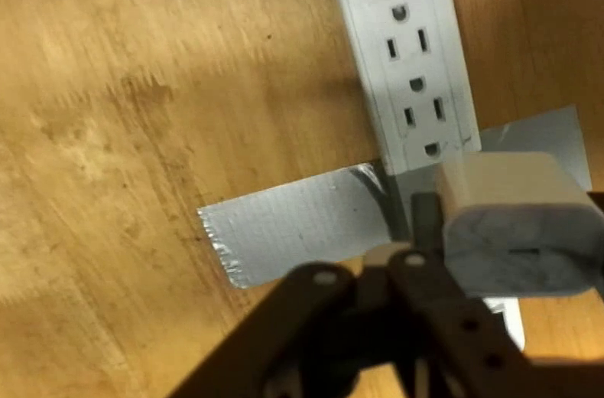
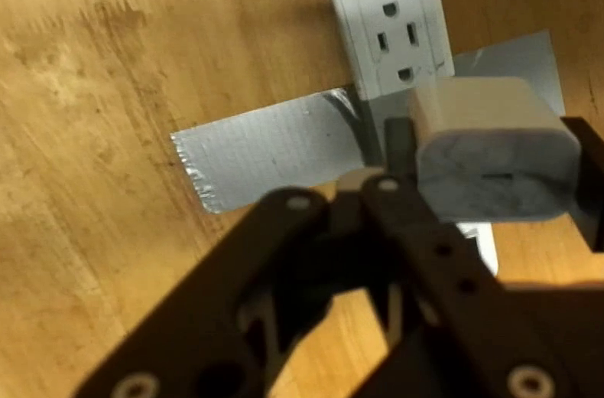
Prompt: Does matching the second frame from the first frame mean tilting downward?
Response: Yes.

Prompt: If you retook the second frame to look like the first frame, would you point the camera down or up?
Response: Up.

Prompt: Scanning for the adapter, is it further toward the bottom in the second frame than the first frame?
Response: No.

